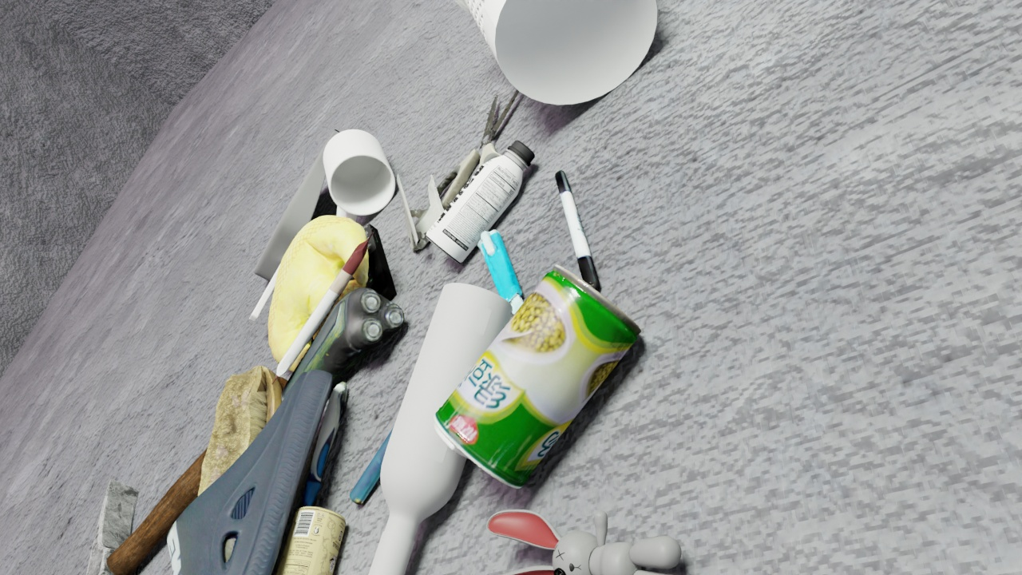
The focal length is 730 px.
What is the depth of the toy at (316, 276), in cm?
75.7
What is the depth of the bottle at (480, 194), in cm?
63.7
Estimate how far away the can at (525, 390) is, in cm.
43.5
